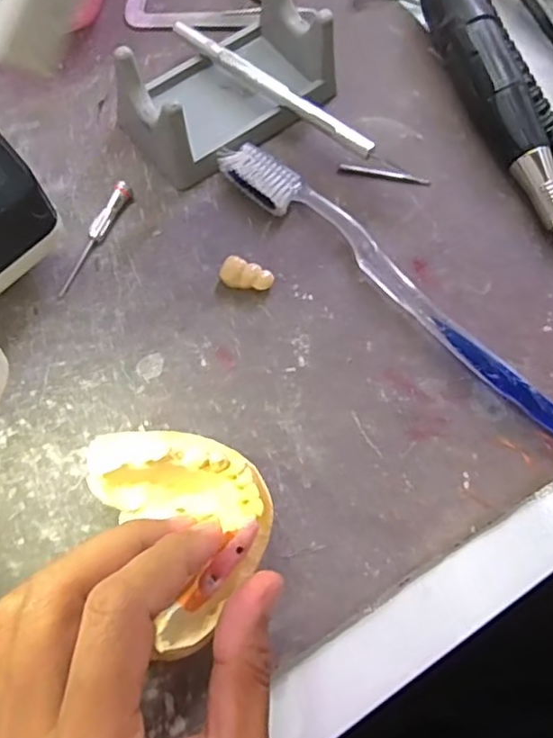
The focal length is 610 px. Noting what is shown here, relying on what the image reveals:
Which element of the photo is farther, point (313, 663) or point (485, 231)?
point (485, 231)

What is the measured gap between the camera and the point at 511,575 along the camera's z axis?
230mm

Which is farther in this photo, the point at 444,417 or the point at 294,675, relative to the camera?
the point at 444,417

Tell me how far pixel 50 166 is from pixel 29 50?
0.405 ft

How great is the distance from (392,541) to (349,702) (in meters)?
0.058

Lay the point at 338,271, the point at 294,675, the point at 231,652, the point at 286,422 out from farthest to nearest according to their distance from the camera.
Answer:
1. the point at 338,271
2. the point at 286,422
3. the point at 294,675
4. the point at 231,652

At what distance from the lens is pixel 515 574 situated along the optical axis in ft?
0.755

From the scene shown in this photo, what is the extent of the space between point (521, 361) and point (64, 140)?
9.16 inches

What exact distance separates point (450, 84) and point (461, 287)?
0.374ft

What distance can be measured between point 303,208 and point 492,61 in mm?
111

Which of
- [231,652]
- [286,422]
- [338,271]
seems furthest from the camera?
[338,271]

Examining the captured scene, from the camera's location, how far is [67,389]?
0.815 feet

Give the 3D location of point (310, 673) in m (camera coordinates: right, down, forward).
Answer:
(0.012, 0.108, 0.216)

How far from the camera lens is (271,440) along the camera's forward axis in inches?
9.59

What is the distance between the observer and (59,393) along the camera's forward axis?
9.74 inches

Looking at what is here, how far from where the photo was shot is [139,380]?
0.251 metres

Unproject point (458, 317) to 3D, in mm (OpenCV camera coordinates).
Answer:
(79, -22, 265)

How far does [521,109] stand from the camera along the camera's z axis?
10.95 inches

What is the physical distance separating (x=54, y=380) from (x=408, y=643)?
0.560 feet

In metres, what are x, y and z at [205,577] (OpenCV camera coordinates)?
(-0.022, 0.066, 0.193)

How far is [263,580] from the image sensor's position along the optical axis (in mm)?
189

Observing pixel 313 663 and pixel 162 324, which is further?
pixel 162 324

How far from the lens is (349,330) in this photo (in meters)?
0.262
